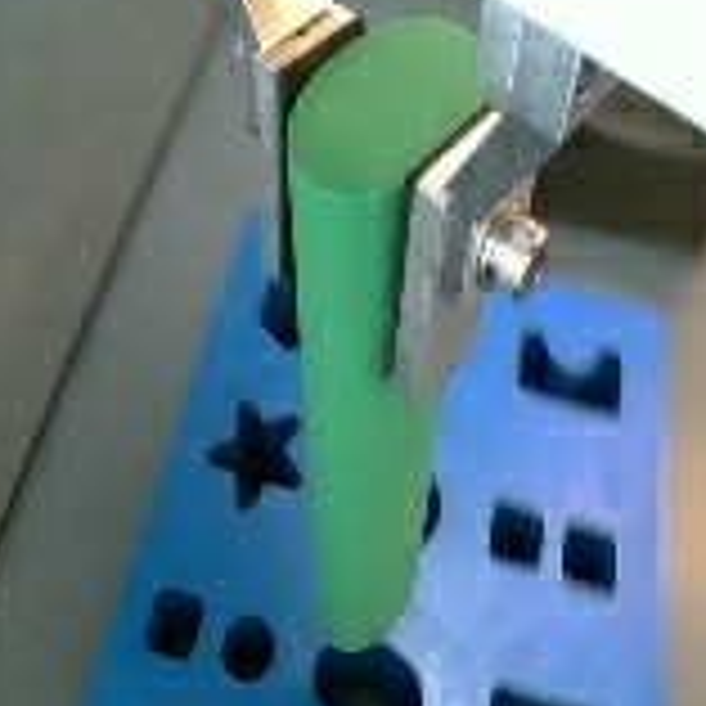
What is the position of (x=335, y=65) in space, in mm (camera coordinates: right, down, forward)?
(-4, -40, 136)

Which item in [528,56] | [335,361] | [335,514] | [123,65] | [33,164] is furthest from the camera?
[123,65]

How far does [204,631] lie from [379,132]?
0.211 m

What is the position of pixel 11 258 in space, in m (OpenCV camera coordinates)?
(-0.192, -0.040, 0.390)

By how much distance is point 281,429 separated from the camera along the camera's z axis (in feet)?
1.130

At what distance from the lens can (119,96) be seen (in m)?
0.473

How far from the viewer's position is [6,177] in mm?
398

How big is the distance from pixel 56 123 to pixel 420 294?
0.375 metres

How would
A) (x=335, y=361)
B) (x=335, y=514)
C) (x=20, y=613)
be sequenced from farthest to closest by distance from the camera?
(x=20, y=613), (x=335, y=514), (x=335, y=361)

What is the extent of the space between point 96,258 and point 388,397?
331mm

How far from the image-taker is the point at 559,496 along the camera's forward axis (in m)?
0.325

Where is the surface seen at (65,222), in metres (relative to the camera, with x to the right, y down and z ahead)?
(-0.173, -0.059, 0.422)

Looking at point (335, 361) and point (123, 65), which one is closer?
point (335, 361)

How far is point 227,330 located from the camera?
36.4cm

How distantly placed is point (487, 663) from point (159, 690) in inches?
5.35

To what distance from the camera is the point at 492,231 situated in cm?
11.7

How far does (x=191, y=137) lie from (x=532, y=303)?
0.264 m

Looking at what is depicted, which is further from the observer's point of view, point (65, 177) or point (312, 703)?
point (65, 177)

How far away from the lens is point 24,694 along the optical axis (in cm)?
32.1

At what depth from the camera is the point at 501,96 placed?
0.353 feet

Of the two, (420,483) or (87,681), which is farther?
(87,681)

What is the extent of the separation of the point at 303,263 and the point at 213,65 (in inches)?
17.57

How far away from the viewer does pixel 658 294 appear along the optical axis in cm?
45.2
